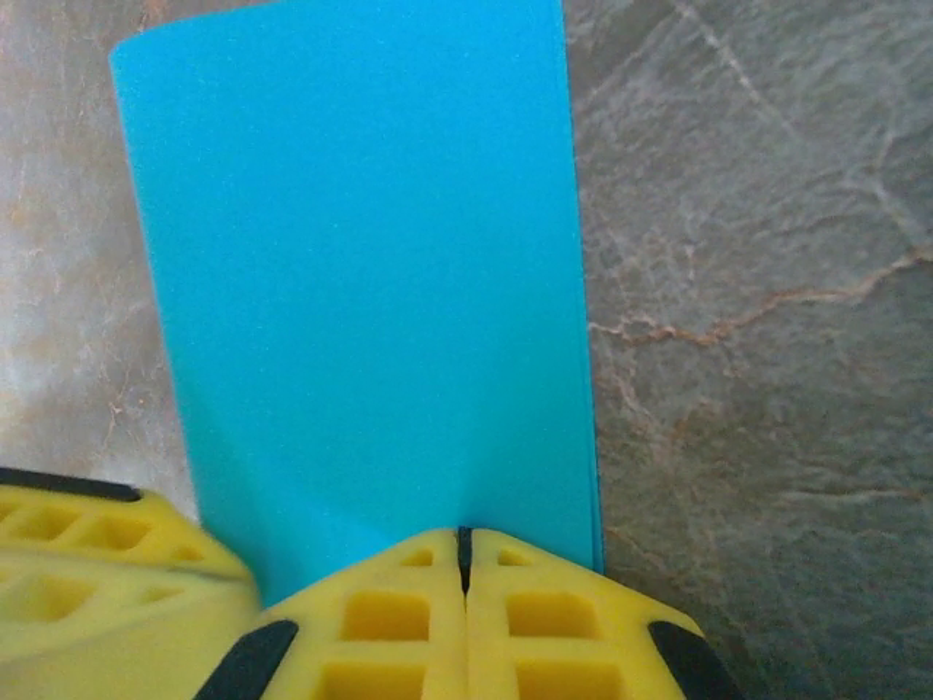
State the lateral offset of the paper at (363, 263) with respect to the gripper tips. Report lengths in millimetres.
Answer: left 19 mm
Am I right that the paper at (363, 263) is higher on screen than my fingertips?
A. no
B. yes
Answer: B. yes
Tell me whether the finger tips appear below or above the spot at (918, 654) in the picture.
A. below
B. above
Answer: B. above
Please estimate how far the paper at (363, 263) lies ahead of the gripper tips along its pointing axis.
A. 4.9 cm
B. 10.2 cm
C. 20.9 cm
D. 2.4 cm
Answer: D. 2.4 cm
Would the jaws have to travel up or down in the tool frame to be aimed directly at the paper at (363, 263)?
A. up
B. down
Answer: A. up
